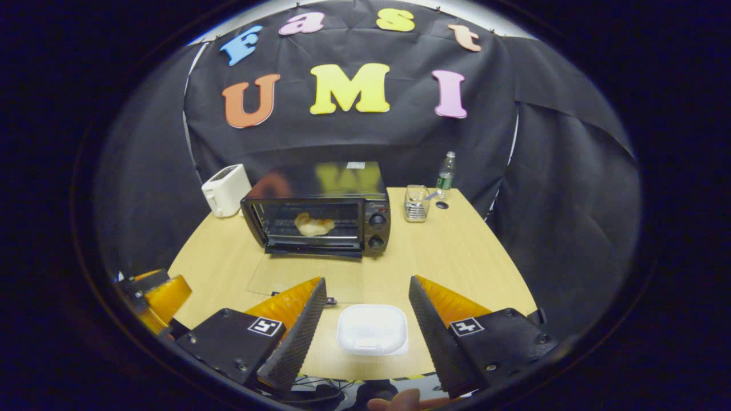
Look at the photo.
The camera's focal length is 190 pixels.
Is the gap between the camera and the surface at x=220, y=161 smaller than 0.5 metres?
No
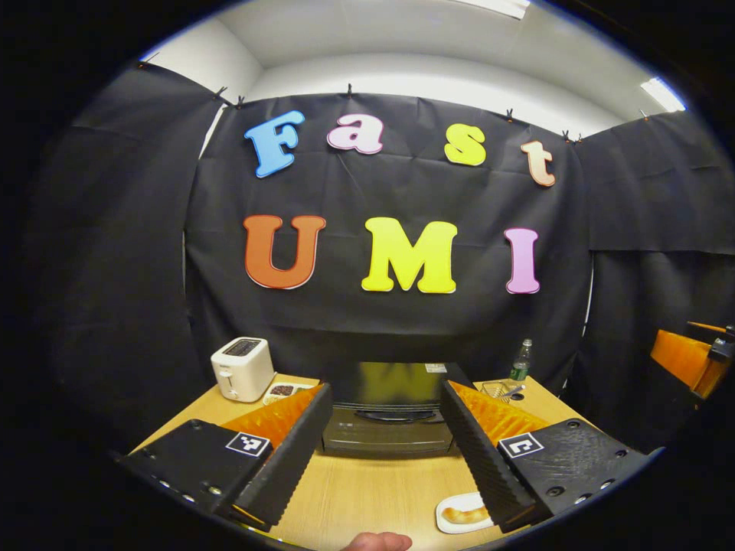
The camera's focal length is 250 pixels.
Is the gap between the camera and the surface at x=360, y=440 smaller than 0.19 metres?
No
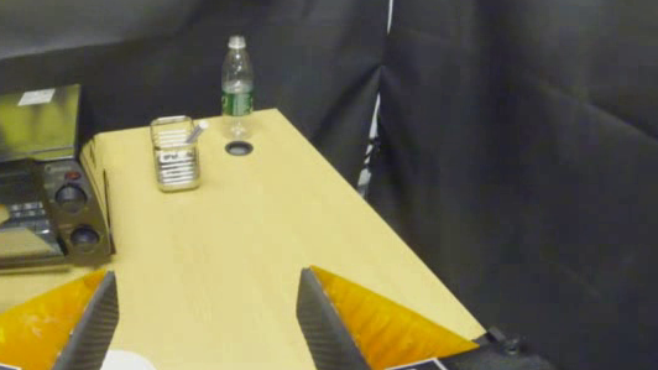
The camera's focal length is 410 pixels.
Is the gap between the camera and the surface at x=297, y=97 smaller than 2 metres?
Yes
